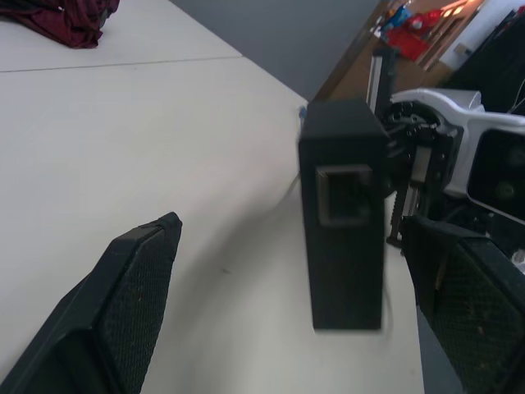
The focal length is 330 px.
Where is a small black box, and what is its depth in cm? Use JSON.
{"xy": [343, 139], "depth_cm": 8.2}
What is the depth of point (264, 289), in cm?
21.8
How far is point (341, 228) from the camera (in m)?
0.087
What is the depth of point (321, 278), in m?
0.092
